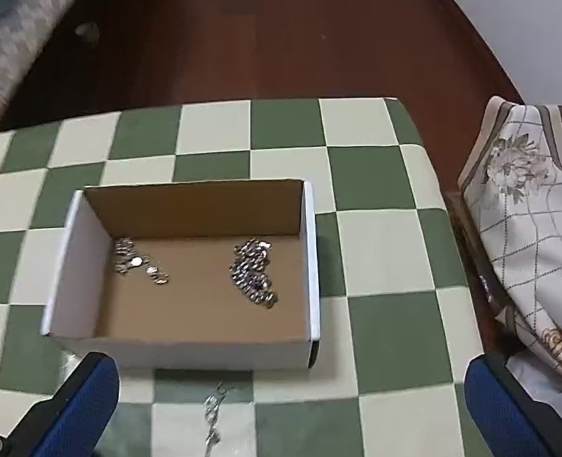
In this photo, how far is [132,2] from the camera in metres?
1.50

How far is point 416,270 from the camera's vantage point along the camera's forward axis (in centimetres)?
34.0

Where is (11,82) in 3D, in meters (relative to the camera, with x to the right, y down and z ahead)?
(-0.463, -0.251, 0.585)

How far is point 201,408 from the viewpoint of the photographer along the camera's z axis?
0.28m

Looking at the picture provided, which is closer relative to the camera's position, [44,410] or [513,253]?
[44,410]

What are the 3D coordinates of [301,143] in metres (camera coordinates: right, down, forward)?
(0.020, -0.085, 0.417)

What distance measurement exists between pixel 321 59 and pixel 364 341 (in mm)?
1104

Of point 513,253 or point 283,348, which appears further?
point 513,253

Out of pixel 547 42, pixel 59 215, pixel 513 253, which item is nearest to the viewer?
pixel 59 215

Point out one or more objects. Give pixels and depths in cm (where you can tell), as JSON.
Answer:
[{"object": "green-and-white checked table", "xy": [390, 320], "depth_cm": 31.7}, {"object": "thin silver necklace", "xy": [210, 439]}, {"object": "open cardboard box", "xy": [76, 279], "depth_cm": 28.6}]

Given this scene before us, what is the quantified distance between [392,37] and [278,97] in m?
0.52

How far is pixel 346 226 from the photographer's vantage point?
36.4cm

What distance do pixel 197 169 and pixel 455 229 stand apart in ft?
2.24

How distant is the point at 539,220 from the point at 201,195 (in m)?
0.59

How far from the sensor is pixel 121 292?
1.082 feet

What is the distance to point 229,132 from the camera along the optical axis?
0.43 m

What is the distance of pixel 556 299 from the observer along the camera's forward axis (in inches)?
21.43

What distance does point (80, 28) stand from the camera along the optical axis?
132.5 centimetres
